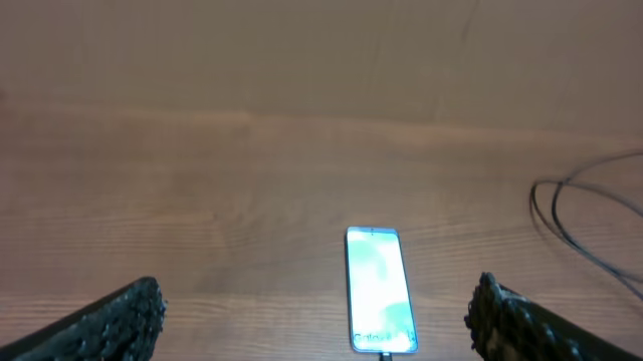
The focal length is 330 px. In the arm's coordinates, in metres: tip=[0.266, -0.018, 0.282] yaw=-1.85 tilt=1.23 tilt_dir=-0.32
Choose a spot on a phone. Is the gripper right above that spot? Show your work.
Phone: at (380, 311)
Spot straight below the gripper: below the picture
Offset right in the picture ≈ 0.104 m
Offset up in the picture ≈ 0.117 m
Picture right, in the arm's axes = (cos(yaw), sin(yaw)) = (cos(-1.85), sin(-1.85)) = (-0.276, -0.961)
Picture up, in the arm's axes = (-sin(yaw), cos(yaw)) = (0.961, -0.276)
Move = offset right · picture right + offset up · picture up = 0.104 · (-0.276, -0.961) + 0.117 · (0.961, -0.276) = (0.084, -0.132) m
Target = tip + move = (0.266, -0.018) + (0.084, -0.132) = (0.350, -0.150) m
Distance to move = √(0.084² + (-0.132)²) = 0.156 m
Lined up (within 0.02 m)? 0.156 ≥ 0.02, so no
